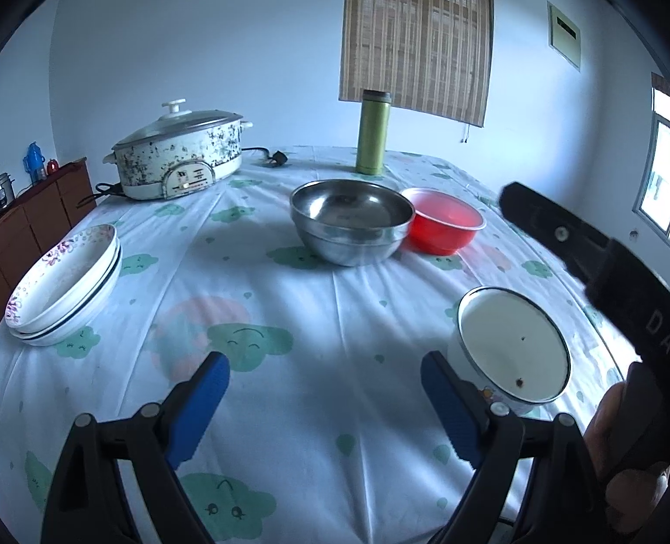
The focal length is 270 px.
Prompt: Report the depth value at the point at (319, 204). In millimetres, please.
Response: around 296 mm

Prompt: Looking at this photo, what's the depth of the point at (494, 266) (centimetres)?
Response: around 30.2 cm

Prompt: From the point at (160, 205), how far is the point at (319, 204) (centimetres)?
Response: around 29.8 cm

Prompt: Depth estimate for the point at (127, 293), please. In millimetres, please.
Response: around 214 mm

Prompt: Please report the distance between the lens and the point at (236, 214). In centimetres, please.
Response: around 35.0 cm

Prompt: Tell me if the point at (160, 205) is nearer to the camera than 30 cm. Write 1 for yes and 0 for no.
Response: 0

